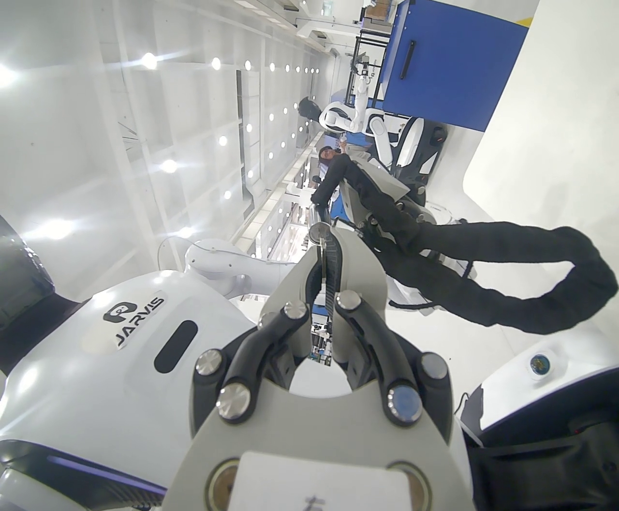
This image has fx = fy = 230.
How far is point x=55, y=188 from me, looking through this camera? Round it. It's roughly 8 feet from the lens.
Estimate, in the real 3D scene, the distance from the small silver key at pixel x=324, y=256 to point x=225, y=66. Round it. Looks like 18 feet.
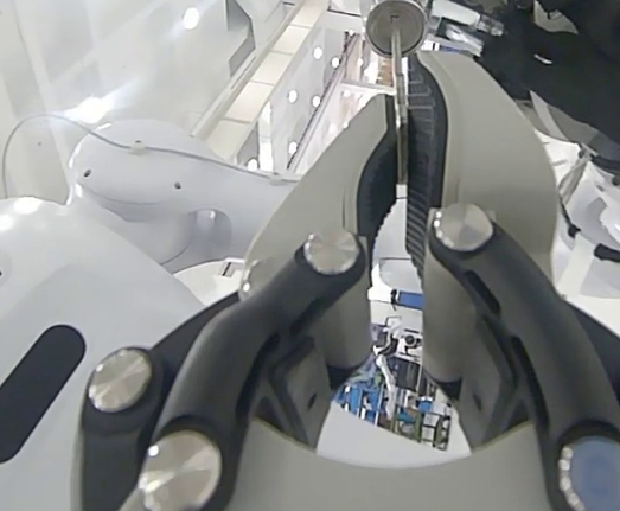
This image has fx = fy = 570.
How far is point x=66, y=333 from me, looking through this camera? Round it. It's roughly 1 foot from the lens.
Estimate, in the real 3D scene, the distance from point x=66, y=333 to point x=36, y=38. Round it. Looks like 13 feet.
